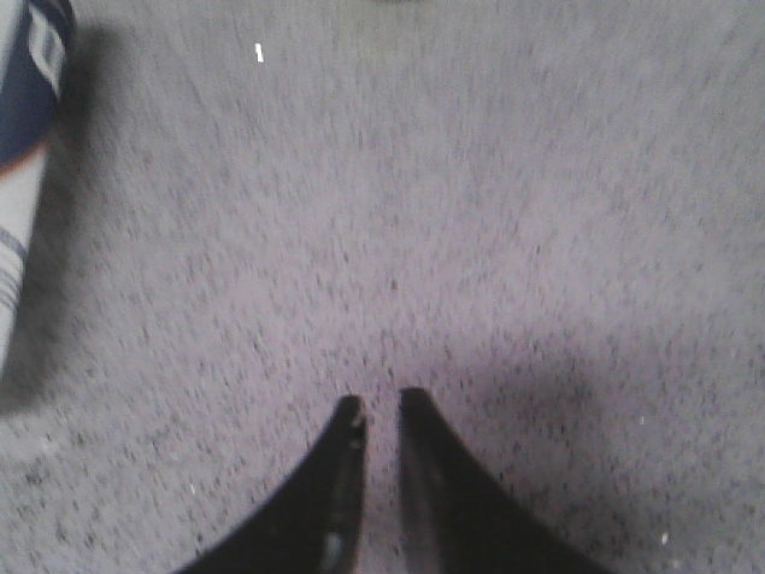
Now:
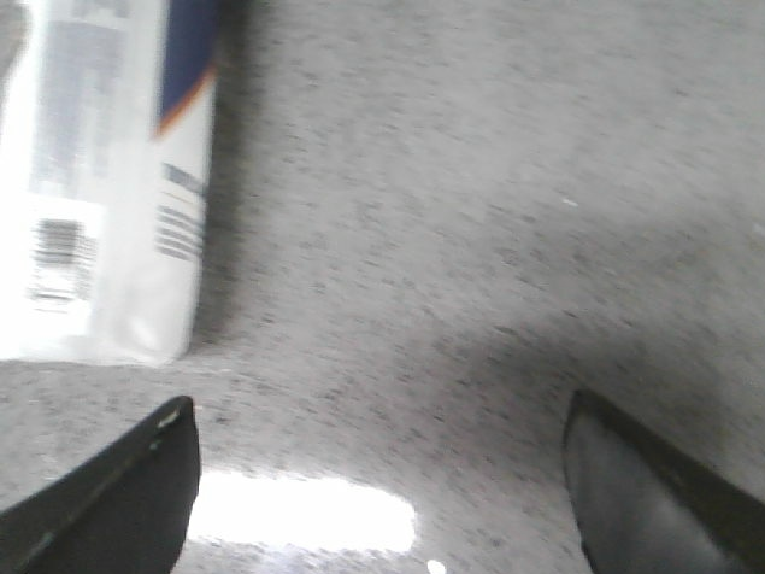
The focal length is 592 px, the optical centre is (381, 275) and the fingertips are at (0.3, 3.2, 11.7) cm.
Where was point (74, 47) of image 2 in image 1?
out of view
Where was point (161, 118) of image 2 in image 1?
out of view
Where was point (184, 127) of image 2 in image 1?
[8, 190]
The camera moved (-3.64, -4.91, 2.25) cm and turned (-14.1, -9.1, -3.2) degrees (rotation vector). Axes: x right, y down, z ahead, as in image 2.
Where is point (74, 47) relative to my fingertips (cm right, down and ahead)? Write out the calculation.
Match in image 1: out of view, so can't triangulate
Depth by eye ≈ 21.5 cm
Right of the camera ≈ -11.0 cm
Down from the camera ≈ -8.2 cm
From the fingertips = (right, down, depth) - fingertips = (-11.0, -8.2, 21.5) - (0.3, 3.2, 11.7) = (-11.3, -11.4, 9.8) cm
Is that point where the fingertips would close? no
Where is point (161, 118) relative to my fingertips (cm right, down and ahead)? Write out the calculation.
Match in image 1: out of view, so can't triangulate
Depth by eye ≈ 22.3 cm
Right of the camera = (x - centre x) × depth / focal length = (161 - 381) × 22.3 / 592 = -8.3 cm
Down from the camera = (y - centre y) × depth / focal length = (118 - 275) × 22.3 / 592 = -5.9 cm
From the fingertips = (right, down, depth) - fingertips = (-8.3, -5.9, 22.3) - (0.3, 3.2, 11.7) = (-8.6, -9.1, 10.6) cm
Is that point where the fingertips would close? no
